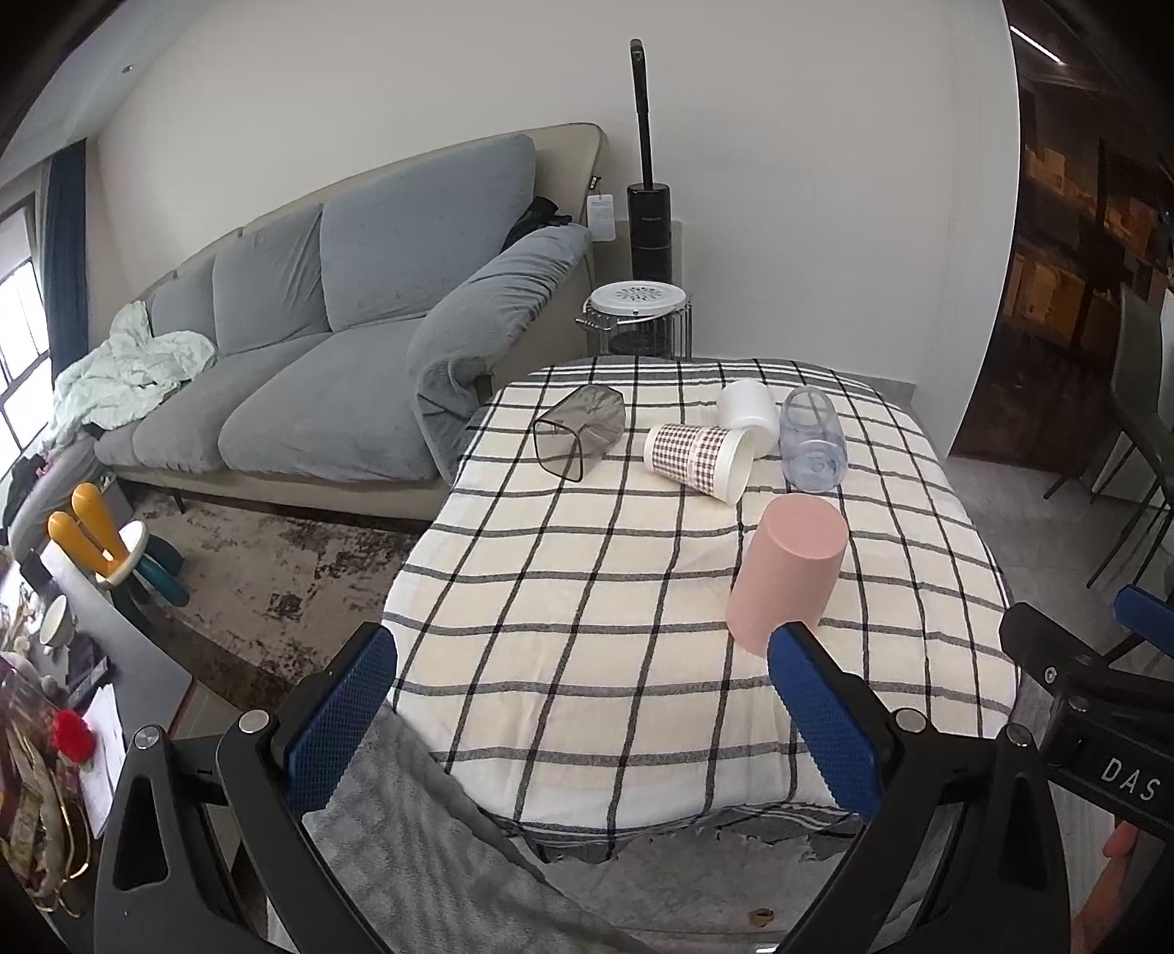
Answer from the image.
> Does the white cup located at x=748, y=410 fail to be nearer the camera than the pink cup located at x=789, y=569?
yes
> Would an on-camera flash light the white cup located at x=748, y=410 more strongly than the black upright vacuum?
yes
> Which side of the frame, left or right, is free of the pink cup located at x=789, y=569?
left
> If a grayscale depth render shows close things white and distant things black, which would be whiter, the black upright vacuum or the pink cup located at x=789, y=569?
the pink cup
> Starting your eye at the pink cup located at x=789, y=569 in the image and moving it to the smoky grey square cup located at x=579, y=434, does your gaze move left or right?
left
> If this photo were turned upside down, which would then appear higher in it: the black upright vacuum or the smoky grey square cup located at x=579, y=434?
the smoky grey square cup
